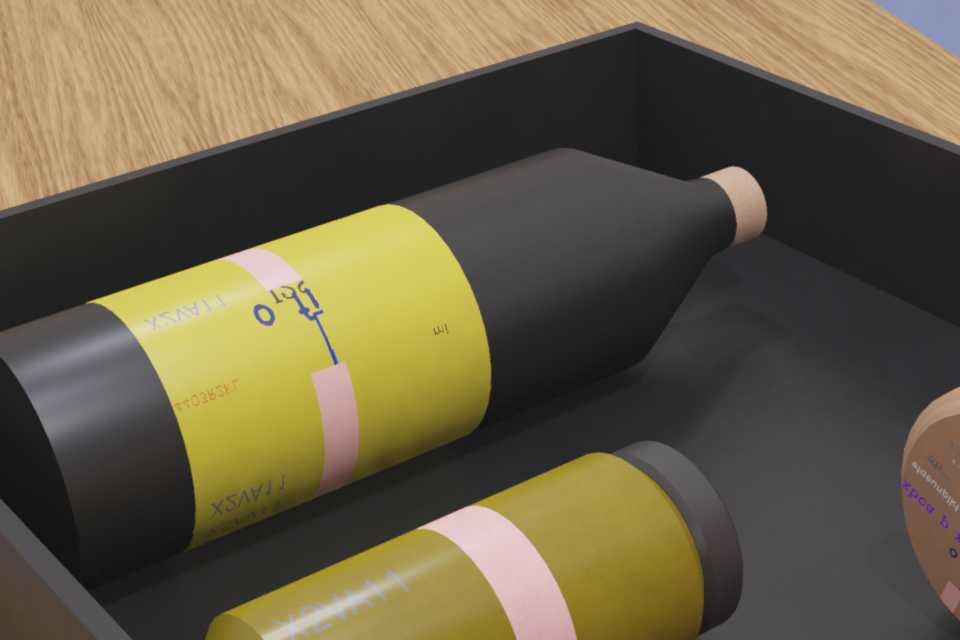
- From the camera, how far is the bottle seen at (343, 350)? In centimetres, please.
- 62.5 cm
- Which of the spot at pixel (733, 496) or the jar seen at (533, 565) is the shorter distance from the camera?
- The jar seen at (533, 565)
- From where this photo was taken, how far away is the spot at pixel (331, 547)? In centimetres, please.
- 64.5 cm
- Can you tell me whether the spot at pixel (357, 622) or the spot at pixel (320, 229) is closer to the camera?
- The spot at pixel (357, 622)
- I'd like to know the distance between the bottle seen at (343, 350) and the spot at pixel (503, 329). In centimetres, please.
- 6.2 cm
